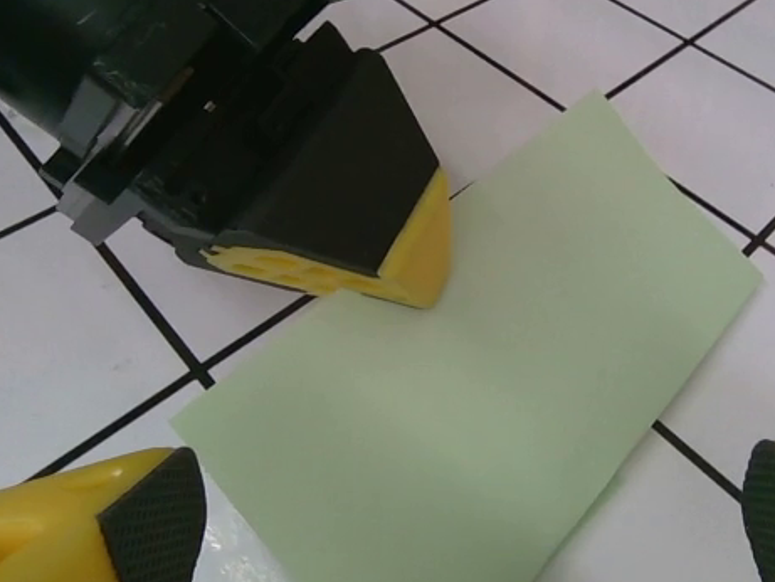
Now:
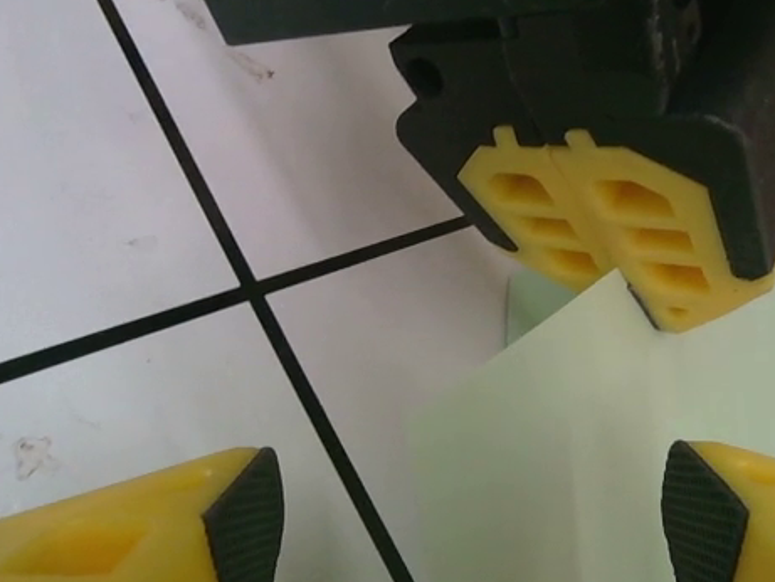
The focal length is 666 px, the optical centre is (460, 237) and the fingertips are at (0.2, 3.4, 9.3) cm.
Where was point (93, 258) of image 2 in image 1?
[94, 384]
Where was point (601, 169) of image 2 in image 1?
[245, 255]
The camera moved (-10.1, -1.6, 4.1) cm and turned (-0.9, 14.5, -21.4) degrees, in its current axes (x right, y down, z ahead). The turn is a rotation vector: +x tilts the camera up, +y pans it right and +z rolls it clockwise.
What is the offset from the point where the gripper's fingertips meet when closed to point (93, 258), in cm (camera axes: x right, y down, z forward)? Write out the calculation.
Same point in image 1: (94, 384)
Lens distortion: small
Without the rotation = (94, 384) rotated by (0.9, -14.5, 21.4) degrees = (-199, 194)
Disparity in x = -199 - 93 = -292 px
Pixels from centre = -199 - 460 = -659 px
Depth = (focal length * move right - pixels from centre * move ahead) / disparity = (666 * (-10.1) - (-659) * 4.1) / (-292) = (-6726.6 - (-2701.9)) / (-292) = -4024.7 / (-292) = 13.8 cm
Right of the camera = (x - centre x) * depth / focal length = (93 - 460) * 13.8 / 666 = -7.6 cm
Down from the camera = (y - centre y) * depth / focal length = (258 - 237) * 13.8 / 666 = 0.4 cm
From the fingertips = (right, down, depth) - fingertips = (-7.6, 0.4, 13.8) - (0.2, 3.4, 9.3) = (-7.8, -3.0, 4.5) cm
Would closing now pinch that exact spot? no
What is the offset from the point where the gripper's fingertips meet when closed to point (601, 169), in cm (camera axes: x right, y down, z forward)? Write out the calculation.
Same point in image 1: (245, 255)
Lens distortion: small
Without the rotation = (245, 255) rotated by (0.9, -14.5, 21.4) degrees = (53, 123)
Disparity in x = 53 - 601 = -548 px
Pixels from centre = 53 - 460 = -407 px
Depth = (focal length * move right - pixels from centre * move ahead) / disparity = (666 * (-10.1) - (-407) * 4.1) / (-548) = (-6726.6 - (-1668.7)) / (-548) = -5057.9 / (-548) = 9.2 cm
Right of the camera = (x - centre x) * depth / focal length = (601 - 460) * 9.2 / 666 = 1.9 cm
Down from the camera = (y - centre y) * depth / focal length = (169 - 237) * 9.2 / 666 = -0.9 cm
From the fingertips = (right, down, depth) - fingertips = (1.9, -0.9, 9.2) - (0.2, 3.4, 9.3) = (1.7, -4.3, -0.1) cm
Would closing now pinch that exact spot? no
